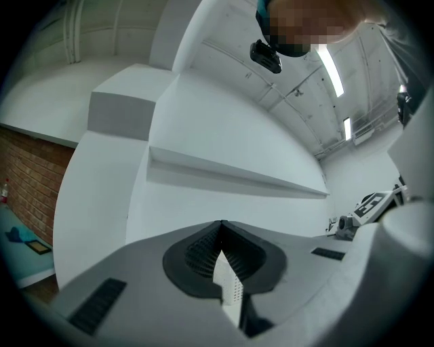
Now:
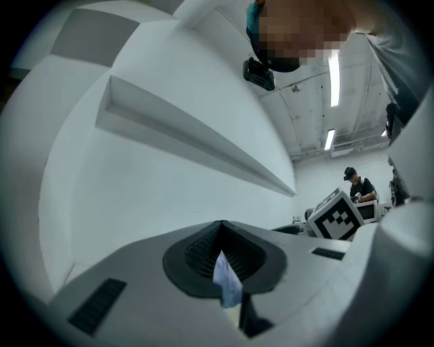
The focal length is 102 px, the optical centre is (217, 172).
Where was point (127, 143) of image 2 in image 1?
[173, 188]
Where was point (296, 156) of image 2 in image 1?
[320, 154]
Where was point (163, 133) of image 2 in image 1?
[196, 175]
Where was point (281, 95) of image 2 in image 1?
[287, 103]
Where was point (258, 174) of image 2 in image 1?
[280, 187]
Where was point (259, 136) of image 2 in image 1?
[274, 152]
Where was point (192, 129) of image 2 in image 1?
[217, 168]
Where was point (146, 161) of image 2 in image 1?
[189, 199]
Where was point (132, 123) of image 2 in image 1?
[173, 173]
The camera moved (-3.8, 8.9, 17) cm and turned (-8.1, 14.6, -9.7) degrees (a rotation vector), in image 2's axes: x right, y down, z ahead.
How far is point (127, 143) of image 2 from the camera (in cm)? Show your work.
Same point in image 1: (173, 188)
Lens distortion: too large to triangulate
Depth ≈ 34.7 cm
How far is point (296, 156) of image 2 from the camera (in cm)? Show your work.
Same point in image 1: (320, 154)
Lens distortion: too large to triangulate
Depth ≈ 357.0 cm
